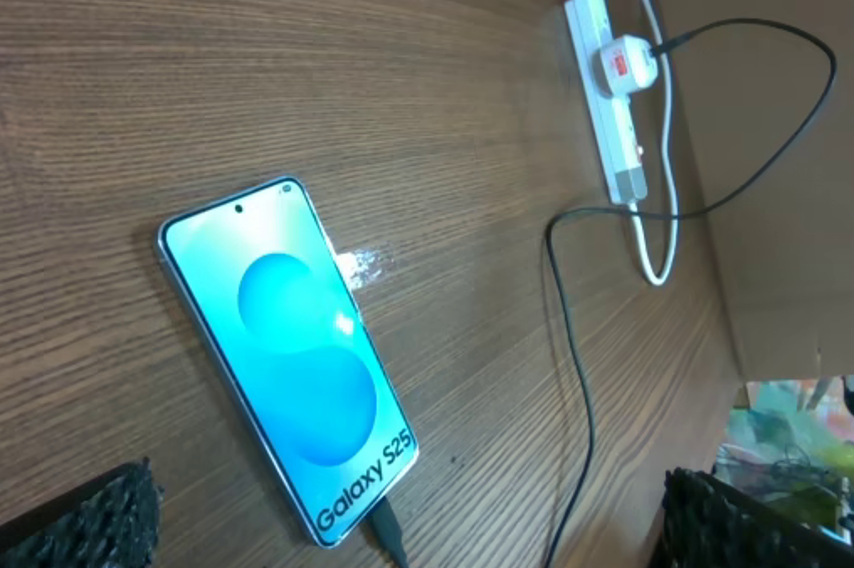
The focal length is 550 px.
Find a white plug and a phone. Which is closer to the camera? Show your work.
White plug: pixel (631, 71), depth: about 49.2 cm
Phone: pixel (246, 251), depth: about 21.2 cm
Comparison: 21.2 < 49.2
Answer: phone
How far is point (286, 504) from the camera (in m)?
0.219
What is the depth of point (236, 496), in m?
0.203
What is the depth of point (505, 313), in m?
0.361
